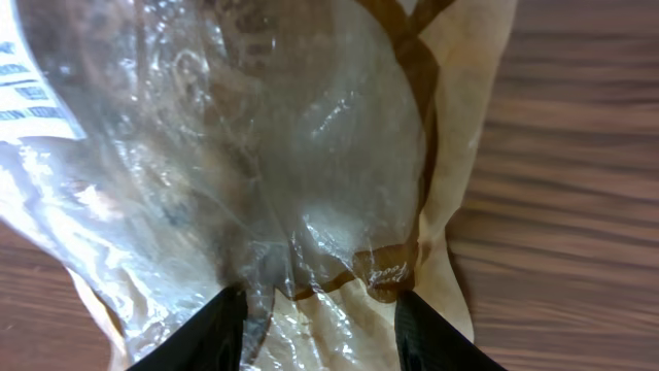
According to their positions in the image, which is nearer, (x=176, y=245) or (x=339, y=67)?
(x=339, y=67)

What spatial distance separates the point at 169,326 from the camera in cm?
12.1

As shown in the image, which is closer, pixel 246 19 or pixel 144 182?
pixel 246 19

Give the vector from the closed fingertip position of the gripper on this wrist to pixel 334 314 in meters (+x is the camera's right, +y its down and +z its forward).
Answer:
(0.003, 0.010, 0.021)

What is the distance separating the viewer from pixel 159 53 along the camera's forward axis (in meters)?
0.085

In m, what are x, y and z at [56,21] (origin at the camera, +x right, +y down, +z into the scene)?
(-0.070, -0.042, 0.086)

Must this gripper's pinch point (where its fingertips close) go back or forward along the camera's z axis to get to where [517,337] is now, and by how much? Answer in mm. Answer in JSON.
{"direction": "forward", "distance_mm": 22}

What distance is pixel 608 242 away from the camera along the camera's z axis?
95 millimetres

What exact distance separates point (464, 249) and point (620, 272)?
46mm

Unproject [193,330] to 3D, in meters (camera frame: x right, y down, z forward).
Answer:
(-0.027, 0.030, 0.067)

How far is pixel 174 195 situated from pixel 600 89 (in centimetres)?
11.5

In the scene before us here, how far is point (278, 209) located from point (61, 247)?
82 millimetres

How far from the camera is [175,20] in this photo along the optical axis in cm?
8.2

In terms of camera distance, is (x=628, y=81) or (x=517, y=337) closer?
(x=628, y=81)

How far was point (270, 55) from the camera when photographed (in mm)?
82

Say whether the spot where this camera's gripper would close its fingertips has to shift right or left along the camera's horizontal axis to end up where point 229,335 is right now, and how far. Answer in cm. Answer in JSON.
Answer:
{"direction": "left", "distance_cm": 2.3}

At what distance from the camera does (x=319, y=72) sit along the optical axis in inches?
3.25

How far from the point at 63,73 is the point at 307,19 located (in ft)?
0.227

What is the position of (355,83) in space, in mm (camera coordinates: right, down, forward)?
(7, -25, 83)

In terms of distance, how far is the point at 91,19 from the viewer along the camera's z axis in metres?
0.085

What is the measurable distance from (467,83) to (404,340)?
0.066 meters

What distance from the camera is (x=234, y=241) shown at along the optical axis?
0.349 feet

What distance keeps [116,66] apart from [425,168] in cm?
8.7

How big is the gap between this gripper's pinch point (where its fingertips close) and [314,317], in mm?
25

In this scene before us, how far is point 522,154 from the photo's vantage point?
86mm
